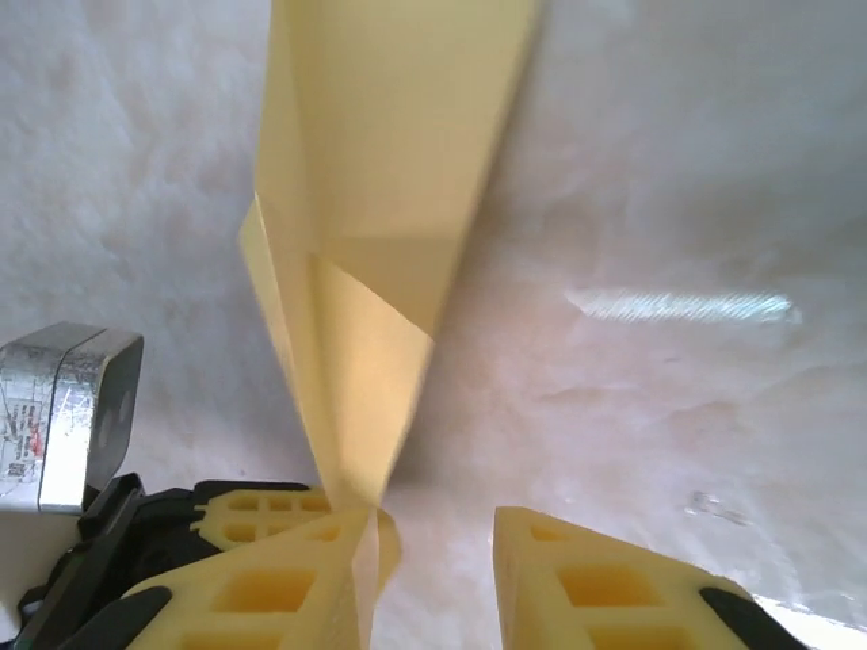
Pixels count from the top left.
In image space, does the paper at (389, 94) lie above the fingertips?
yes

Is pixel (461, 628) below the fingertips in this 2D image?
yes

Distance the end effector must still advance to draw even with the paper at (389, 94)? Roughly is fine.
5 in

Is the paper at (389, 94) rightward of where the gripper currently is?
no

